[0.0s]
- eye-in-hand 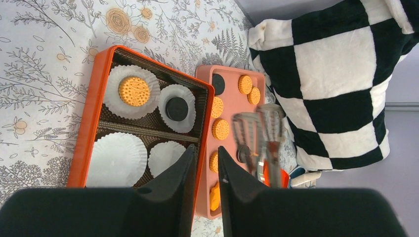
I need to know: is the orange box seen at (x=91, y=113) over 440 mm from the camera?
Nope.
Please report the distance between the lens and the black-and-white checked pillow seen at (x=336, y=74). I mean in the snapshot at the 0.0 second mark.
Depth: 494 mm.
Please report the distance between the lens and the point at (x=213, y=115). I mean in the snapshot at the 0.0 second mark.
It's about 455 mm away.
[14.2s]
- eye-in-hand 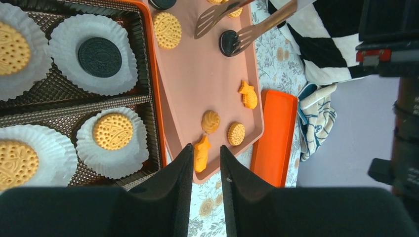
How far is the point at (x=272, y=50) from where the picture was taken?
Maybe 547 mm.
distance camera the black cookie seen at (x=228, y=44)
The black cookie seen at (x=228, y=44) sits about 385 mm away.
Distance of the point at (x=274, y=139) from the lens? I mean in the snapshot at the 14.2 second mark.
Roughly 621 mm from the viewpoint.
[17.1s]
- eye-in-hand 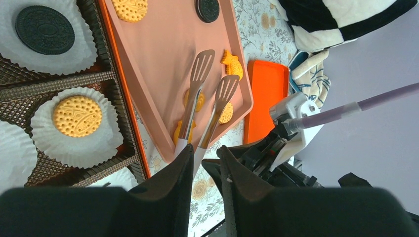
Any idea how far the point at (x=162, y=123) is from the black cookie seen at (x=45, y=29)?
Around 163 mm.
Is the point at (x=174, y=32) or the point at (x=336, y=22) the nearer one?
The point at (x=174, y=32), by the look of it.
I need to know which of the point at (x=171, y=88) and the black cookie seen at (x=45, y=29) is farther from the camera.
Probably the point at (x=171, y=88).
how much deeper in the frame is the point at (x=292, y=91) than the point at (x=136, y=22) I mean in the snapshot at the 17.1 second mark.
That's about 436 mm.
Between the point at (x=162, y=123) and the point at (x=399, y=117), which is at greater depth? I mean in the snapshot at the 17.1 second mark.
That would be the point at (x=399, y=117).
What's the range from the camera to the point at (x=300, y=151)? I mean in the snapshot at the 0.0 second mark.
817 mm.
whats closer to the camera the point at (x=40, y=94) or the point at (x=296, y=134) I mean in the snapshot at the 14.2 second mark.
The point at (x=40, y=94), it seems.
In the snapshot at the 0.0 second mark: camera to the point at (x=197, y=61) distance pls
The camera is 452 mm from the point at (x=197, y=61).
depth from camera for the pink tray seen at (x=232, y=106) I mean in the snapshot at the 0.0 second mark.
It's roughly 521 mm from the lens.
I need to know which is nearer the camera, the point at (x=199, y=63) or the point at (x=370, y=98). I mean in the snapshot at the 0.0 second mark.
I'd say the point at (x=199, y=63).
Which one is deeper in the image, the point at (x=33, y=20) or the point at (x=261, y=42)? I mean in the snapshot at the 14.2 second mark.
The point at (x=261, y=42) sits farther back.
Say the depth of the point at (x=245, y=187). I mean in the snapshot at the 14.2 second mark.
The depth is 76 mm.
